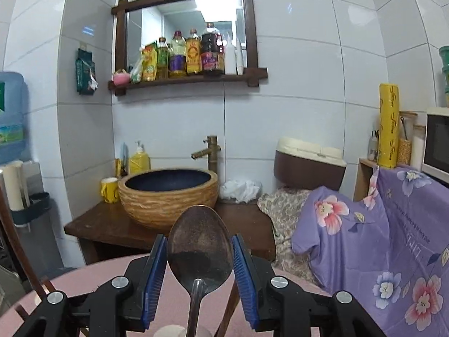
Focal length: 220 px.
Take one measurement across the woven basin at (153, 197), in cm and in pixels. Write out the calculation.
True size ≈ 33.9 cm
Opposite edges: (121, 202), (217, 196)
Size in pixels = √((217 - 121)² + (202 - 196)²) = 96 px
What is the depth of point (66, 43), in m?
0.67
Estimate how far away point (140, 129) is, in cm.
108.9
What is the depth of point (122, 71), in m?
0.94
